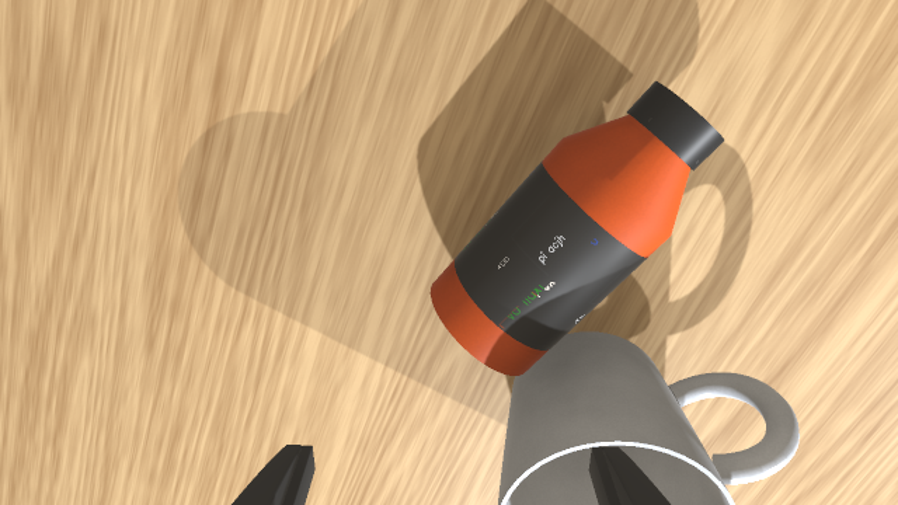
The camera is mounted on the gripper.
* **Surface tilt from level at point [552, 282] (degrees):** 1
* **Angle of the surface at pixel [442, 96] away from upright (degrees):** 90
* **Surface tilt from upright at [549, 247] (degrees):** 69
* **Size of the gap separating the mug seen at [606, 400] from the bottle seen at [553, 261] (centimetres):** 0.8
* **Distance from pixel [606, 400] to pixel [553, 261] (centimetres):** 5.4
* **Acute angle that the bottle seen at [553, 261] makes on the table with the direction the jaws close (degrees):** 51
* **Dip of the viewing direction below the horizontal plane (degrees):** 68
